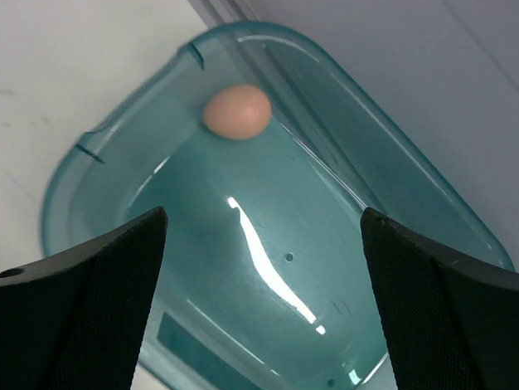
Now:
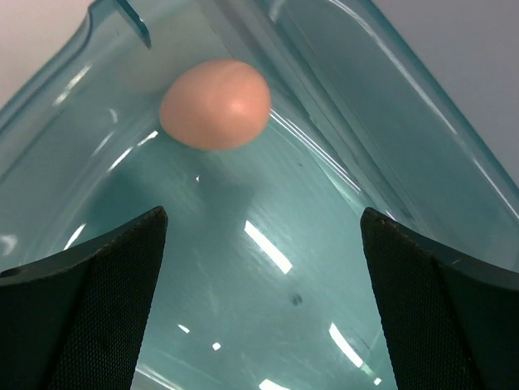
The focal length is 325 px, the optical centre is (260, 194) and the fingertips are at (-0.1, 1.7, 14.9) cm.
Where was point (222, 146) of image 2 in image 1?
[240, 135]
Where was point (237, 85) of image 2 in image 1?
[249, 98]
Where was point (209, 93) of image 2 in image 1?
[233, 103]
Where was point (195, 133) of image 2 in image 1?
[225, 125]
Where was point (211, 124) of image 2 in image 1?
[234, 120]
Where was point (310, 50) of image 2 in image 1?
[298, 81]
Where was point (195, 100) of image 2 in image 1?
[225, 107]
